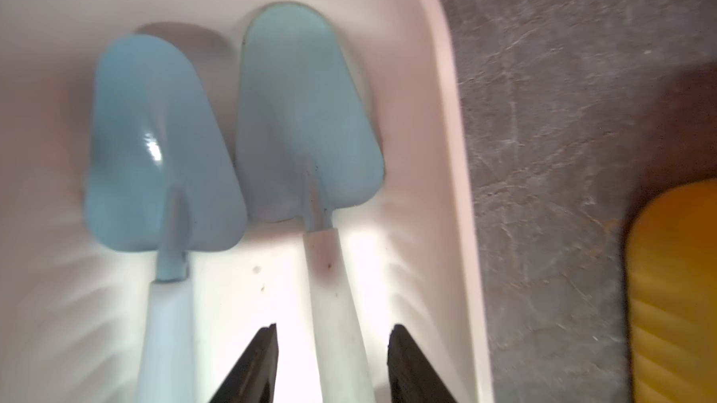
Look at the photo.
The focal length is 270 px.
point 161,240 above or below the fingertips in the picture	above
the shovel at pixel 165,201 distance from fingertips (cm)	9.6
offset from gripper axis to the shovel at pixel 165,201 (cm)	7.9 left / 2.4 up
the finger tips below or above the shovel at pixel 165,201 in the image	below
